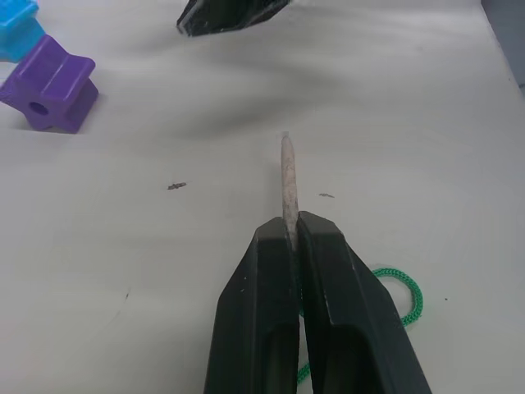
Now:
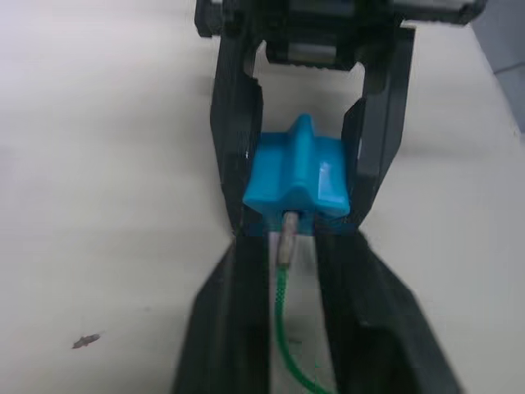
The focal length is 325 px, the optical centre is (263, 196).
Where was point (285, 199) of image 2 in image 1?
moved
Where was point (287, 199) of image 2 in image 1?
moved
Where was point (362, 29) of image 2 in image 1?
out of view
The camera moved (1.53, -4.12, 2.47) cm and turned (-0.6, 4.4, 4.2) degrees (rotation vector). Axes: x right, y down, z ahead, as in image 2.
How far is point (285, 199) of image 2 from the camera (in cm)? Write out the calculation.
Same point in image 1: it moved, so can't triangulate
Estimated depth ≈ 9.5 cm
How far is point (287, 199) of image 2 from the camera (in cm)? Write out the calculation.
Same point in image 1: it moved, so can't triangulate
Estimated depth ≈ 9.4 cm
